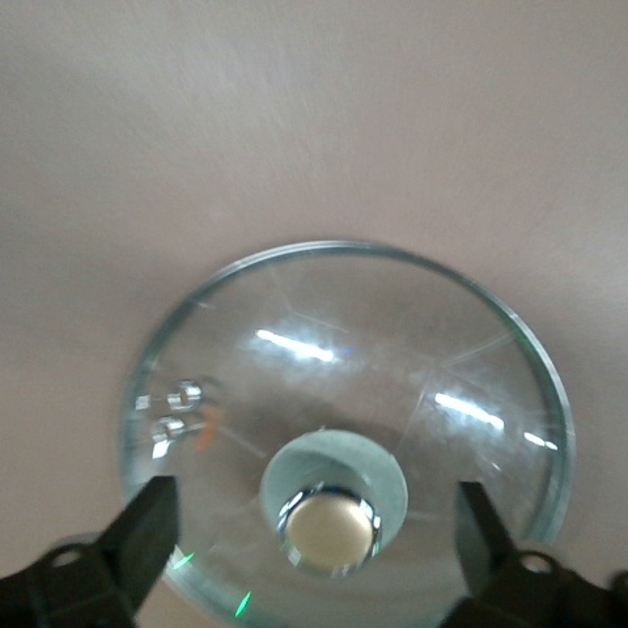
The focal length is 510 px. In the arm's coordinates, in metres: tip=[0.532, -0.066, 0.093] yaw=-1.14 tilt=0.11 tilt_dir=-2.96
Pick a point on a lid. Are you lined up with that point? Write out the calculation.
Lid: at (347, 353)
Where the gripper would land: (335, 400)
Error right in the picture ≈ 0.007 m
Error up in the picture ≈ 0.025 m
Picture right, in the arm's axes = (cos(yaw), sin(yaw)) = (cos(-1.14), sin(-1.14)) = (0.418, -0.909)
Picture up, in the arm's axes = (-sin(yaw), cos(yaw)) = (0.909, 0.418)
Move = error right × picture right + error up × picture up = 0.007 × (0.418, -0.909) + 0.025 × (0.909, 0.418) = (0.026, 0.004) m
Goal = tip + move = (0.532, -0.066) + (0.026, 0.004) = (0.558, -0.062) m
Length of the move = √(0.026² + 0.004²) = 0.026 m
Lined up (within 0.02 m)? 0.026 ≥ 0.02, so no
